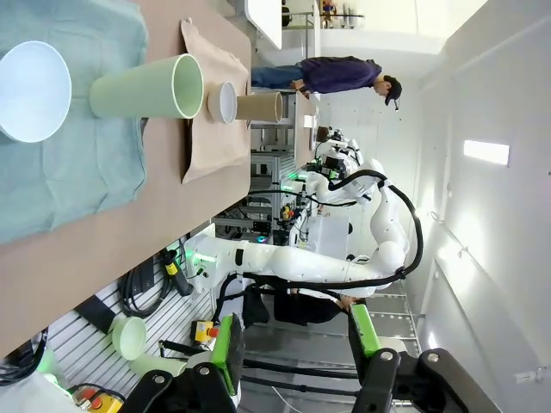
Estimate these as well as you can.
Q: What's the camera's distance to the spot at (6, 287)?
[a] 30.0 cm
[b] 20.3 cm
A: a
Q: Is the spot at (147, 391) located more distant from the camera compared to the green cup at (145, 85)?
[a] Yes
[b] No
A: b
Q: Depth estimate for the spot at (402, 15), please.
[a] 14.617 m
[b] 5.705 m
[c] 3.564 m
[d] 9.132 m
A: c
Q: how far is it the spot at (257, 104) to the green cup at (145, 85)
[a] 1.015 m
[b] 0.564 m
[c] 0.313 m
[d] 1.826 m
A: b
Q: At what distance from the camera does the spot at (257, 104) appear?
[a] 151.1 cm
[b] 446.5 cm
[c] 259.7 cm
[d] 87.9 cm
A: d
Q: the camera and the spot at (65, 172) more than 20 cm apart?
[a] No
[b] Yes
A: b
